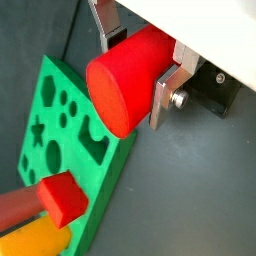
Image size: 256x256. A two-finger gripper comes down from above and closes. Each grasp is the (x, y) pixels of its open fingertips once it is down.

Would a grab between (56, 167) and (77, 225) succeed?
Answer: Yes

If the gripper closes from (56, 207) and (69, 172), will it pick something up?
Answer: Yes

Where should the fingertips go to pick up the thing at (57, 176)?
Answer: [[55, 166], [76, 228]]

